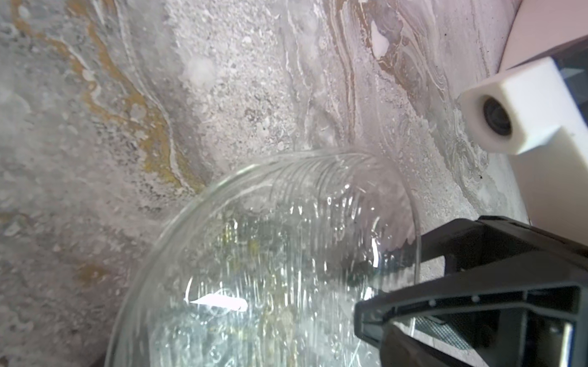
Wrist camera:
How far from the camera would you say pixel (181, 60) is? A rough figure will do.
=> Approximately 10 centimeters
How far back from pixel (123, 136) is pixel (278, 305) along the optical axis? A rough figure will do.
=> Approximately 4 centimeters
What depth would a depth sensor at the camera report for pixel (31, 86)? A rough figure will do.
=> Approximately 7 centimeters
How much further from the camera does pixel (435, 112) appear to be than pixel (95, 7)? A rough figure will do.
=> Approximately 16 centimeters
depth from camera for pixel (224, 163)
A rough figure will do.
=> Approximately 11 centimeters
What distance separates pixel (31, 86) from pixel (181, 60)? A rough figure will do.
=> Approximately 5 centimeters
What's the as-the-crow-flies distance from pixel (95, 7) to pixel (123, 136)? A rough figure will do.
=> Approximately 4 centimeters
